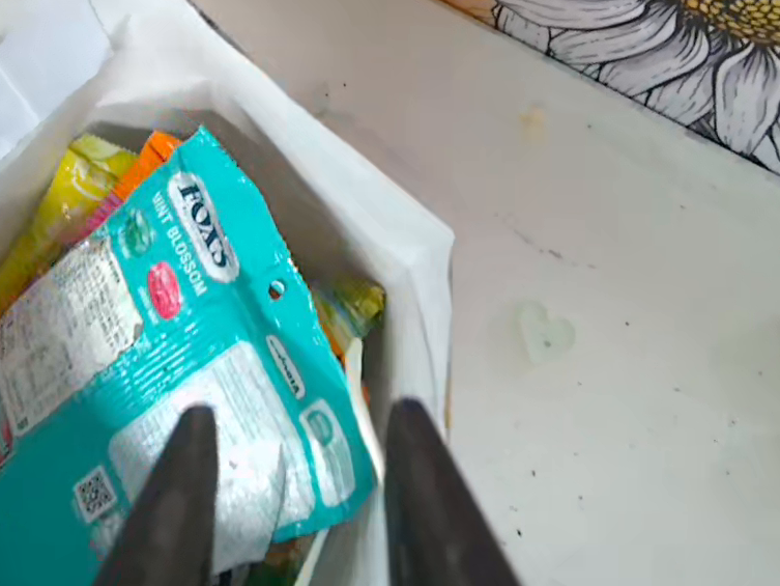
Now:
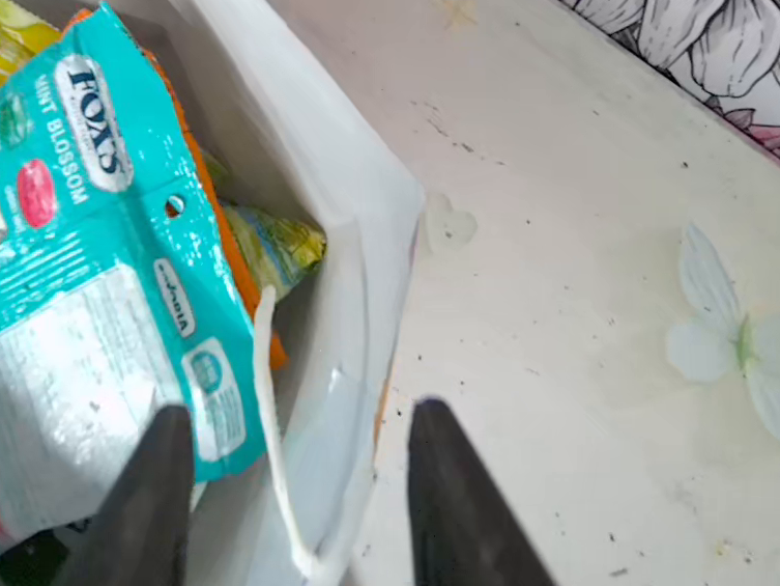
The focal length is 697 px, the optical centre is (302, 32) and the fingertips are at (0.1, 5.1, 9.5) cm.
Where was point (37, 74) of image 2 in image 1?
[153, 192]
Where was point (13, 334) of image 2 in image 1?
[158, 411]
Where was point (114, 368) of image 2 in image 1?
[245, 430]
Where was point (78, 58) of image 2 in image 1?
[184, 175]
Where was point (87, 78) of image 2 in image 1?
[193, 190]
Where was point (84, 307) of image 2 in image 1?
[215, 381]
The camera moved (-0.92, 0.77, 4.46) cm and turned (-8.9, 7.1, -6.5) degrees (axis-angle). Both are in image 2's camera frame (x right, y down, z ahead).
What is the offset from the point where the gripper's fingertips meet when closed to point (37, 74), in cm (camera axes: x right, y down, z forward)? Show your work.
Same point in image 1: (153, 192)
Lens distortion: small, but non-square pixels can throw off triangulation
Depth ≈ 21.8 cm
Right of the camera = (x - centre x) × depth / focal length = (37 - 302) × 21.8 / 697 = -8.3 cm
Down from the camera = (y - centre y) × depth / focal length = (74 - 32) × 21.8 / 697 = 1.3 cm
From the fingertips = (right, down, depth) - fingertips = (-8.3, 1.3, 21.8) - (0.1, 5.1, 9.5) = (-8.4, -3.8, 12.3) cm
Between the fingers? no
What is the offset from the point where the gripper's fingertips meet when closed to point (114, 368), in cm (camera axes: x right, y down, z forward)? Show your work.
Same point in image 1: (245, 430)
Lens distortion: small, but non-square pixels can throw off triangulation
Depth ≈ 19.2 cm
Right of the camera ≈ -5.2 cm
Down from the camera ≈ 8.6 cm
From the fingertips = (right, down, depth) - fingertips = (-5.2, 8.6, 19.2) - (0.1, 5.1, 9.5) = (-5.3, 3.5, 9.7) cm
Between the fingers? no
